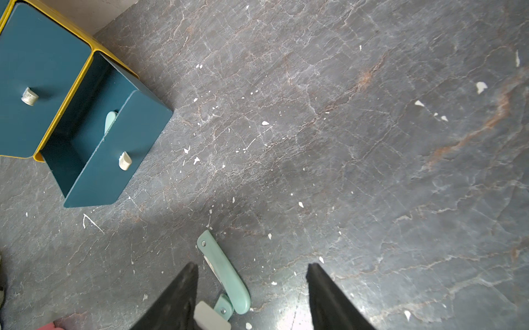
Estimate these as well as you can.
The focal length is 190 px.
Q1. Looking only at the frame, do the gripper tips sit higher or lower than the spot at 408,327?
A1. Higher

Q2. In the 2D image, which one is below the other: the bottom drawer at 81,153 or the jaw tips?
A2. The jaw tips

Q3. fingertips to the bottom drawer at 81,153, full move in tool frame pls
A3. Left: 12.9 inches, down: 1.9 inches, forward: 10.1 inches

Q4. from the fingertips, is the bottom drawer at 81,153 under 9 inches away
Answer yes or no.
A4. No

